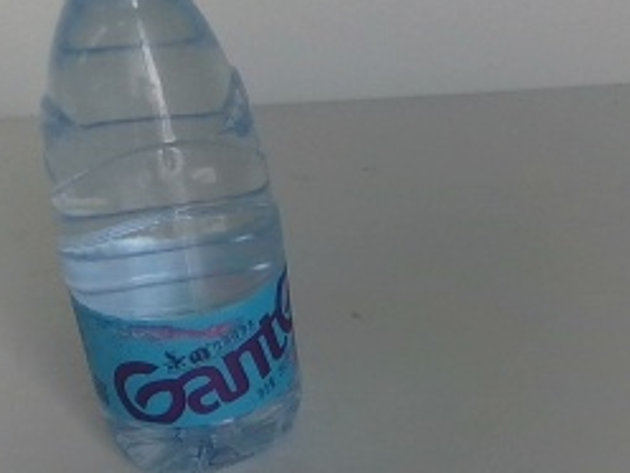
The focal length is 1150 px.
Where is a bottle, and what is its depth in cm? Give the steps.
Pixel: (153, 156)
Endpoints: (57, 219), (270, 188)
Size in the image = √((270 − 57)² + (219 − 188)²) = 215 px
Actual size ≈ 6.1 cm
Depth = focal length × actual size / size in the image = 1150 × 6.1 / 215 = 32.6 cm
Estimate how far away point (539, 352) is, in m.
0.414
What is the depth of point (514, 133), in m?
0.586
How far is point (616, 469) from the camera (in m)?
0.355
